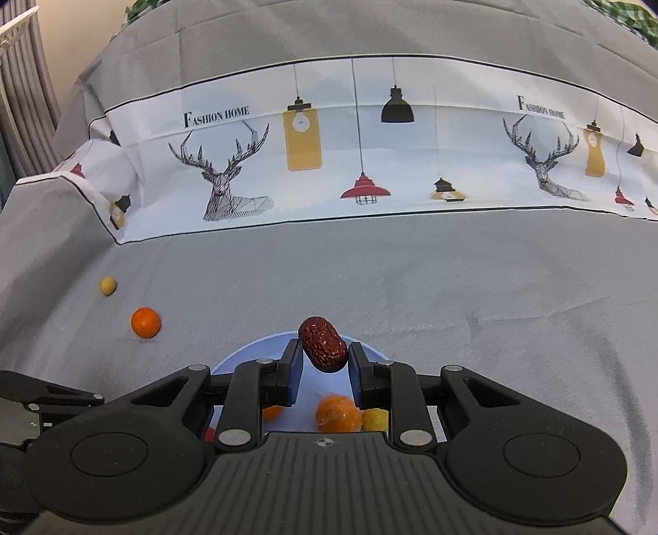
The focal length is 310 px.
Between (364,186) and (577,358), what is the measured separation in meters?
0.401

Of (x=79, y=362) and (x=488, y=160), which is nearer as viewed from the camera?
(x=79, y=362)

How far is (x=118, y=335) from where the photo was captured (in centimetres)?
32.1

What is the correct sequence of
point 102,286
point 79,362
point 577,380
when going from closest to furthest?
point 577,380 < point 79,362 < point 102,286

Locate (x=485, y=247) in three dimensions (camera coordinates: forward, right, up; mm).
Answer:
(367, 210, 37)

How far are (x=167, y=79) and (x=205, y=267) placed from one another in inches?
14.98

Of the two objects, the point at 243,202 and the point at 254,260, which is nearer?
the point at 254,260

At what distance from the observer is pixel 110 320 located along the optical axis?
0.339m

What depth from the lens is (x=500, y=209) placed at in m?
0.424

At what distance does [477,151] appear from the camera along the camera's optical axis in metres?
0.470

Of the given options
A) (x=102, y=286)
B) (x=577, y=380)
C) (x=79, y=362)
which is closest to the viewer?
(x=577, y=380)

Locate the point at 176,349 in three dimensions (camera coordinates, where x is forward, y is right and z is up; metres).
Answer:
(0.307, -0.168, -0.082)

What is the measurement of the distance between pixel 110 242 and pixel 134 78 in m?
0.324

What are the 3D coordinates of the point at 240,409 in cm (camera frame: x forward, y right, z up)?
(6.8, -2.1, -3.3)

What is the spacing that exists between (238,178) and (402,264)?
33.3 cm

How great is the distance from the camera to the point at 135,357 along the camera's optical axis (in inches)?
11.75

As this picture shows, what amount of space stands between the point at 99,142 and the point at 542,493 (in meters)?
0.704

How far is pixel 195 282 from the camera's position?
0.379 metres

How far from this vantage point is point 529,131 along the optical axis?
432 millimetres

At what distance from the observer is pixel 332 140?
1.606 feet

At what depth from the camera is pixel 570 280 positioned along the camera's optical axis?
12.08 inches

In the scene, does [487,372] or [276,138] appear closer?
[487,372]

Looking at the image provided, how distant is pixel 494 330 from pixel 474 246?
0.133 metres
